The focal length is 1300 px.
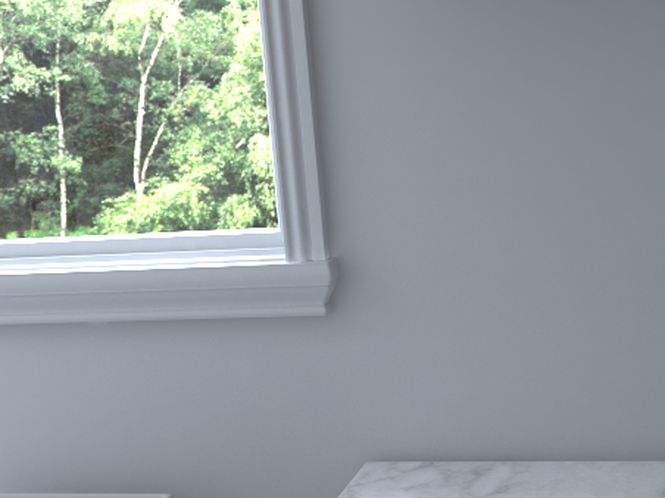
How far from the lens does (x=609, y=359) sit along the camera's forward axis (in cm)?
217

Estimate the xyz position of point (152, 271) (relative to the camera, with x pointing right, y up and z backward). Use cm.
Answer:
(-32, -4, -234)

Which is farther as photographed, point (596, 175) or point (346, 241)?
point (346, 241)

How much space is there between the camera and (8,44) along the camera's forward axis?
14437 mm

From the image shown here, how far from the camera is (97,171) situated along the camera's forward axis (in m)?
14.4

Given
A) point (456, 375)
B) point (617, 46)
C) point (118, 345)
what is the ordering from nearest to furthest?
point (617, 46) < point (456, 375) < point (118, 345)

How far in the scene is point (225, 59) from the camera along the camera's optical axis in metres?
14.5

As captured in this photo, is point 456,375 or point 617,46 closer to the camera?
point 617,46

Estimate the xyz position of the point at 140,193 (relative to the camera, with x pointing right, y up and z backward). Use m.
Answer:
(-2.08, 0.61, -14.47)

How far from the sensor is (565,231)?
2156mm

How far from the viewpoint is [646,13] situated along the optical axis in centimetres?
206

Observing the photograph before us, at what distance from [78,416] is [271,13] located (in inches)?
33.2

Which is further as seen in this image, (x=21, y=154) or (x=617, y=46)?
(x=21, y=154)

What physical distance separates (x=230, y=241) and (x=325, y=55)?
391 mm

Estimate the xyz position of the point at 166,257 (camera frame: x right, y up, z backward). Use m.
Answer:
(-0.30, -0.02, -2.40)

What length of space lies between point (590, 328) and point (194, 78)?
1262cm

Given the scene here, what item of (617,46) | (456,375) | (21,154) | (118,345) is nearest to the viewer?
(617,46)

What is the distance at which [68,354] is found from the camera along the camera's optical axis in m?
2.47

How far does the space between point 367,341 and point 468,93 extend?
0.47 m

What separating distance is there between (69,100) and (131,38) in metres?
0.95

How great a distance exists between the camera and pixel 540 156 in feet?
7.04

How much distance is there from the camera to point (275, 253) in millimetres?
2338

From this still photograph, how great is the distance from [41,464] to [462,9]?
117 centimetres
